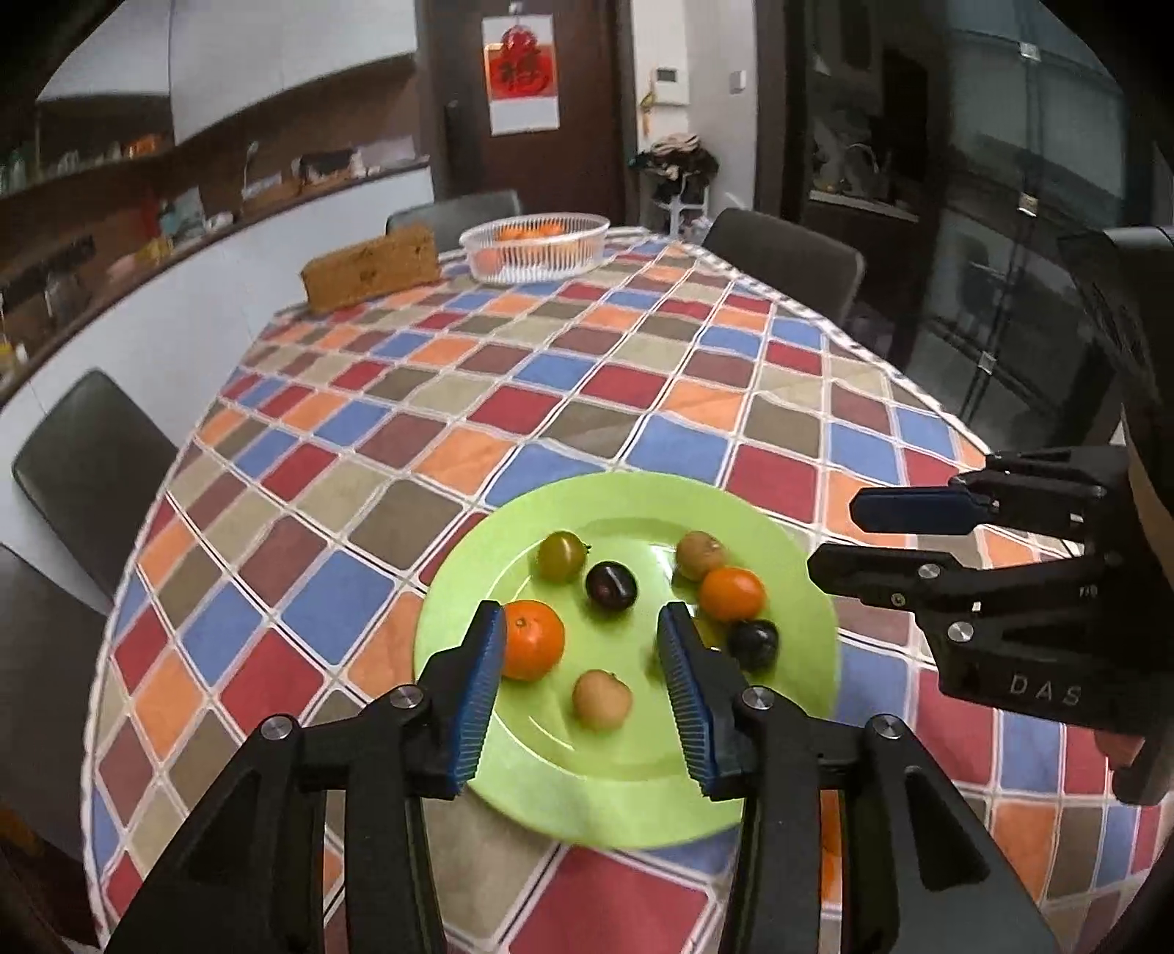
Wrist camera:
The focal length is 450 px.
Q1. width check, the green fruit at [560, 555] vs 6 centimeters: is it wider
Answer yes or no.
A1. no

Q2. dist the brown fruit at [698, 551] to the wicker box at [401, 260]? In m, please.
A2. 0.736 meters

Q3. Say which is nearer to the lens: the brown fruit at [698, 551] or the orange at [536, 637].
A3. the orange

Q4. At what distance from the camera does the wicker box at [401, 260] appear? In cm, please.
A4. 67.5 centimeters

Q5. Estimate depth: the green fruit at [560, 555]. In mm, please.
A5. 244 millimeters

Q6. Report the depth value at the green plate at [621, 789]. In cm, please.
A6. 16.6 centimeters

